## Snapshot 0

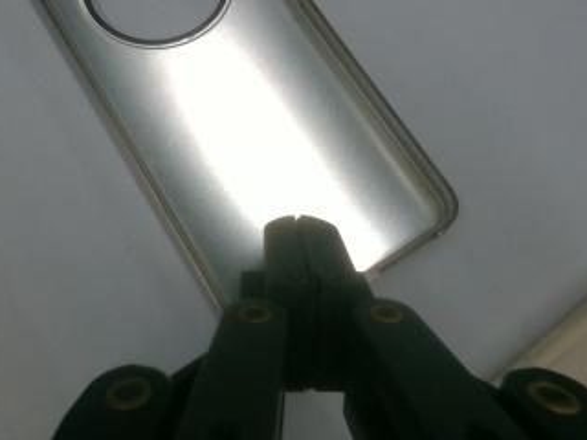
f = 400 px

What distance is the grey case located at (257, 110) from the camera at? 13.6 cm.
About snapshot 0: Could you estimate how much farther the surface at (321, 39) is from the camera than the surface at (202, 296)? 2.3 cm.
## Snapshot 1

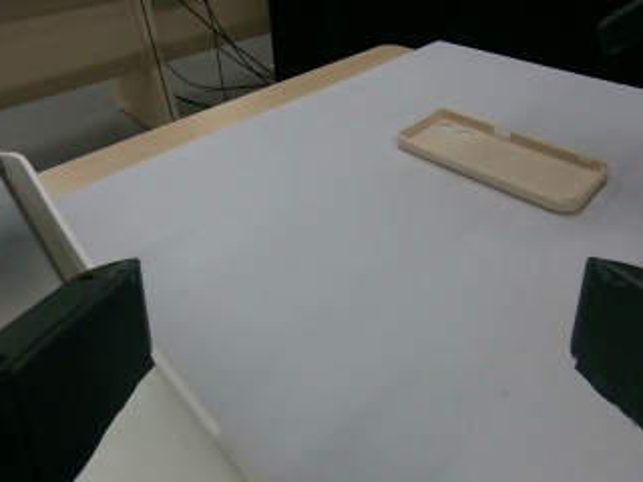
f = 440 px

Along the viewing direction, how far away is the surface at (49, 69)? 138.6 cm.
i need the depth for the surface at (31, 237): 24.4 cm.
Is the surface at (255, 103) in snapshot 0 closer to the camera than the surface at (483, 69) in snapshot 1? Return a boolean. True
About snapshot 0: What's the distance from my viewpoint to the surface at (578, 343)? 12.8 cm.
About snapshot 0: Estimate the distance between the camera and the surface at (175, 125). 13.2 cm.
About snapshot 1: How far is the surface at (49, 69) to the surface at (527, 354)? 162.7 cm.
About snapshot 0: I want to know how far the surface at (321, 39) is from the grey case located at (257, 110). 3.6 cm.
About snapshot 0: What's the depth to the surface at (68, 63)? 13.3 cm.
